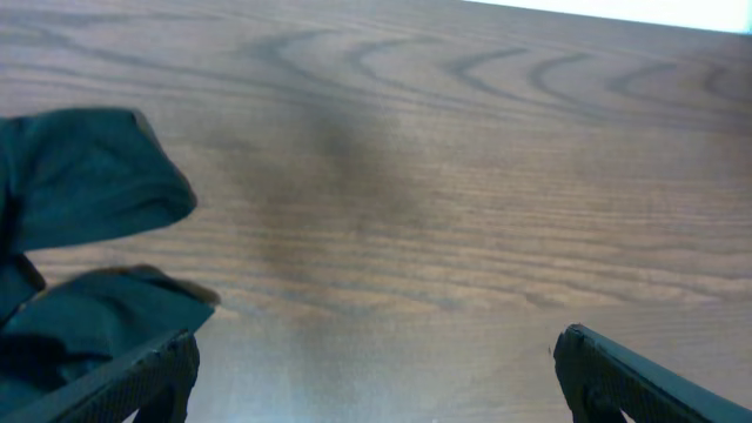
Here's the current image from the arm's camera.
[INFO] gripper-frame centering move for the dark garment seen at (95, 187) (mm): left 211, then down 35
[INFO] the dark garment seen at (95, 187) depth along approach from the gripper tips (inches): 7.4
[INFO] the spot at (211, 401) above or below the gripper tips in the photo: below
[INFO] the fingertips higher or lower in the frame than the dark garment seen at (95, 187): lower
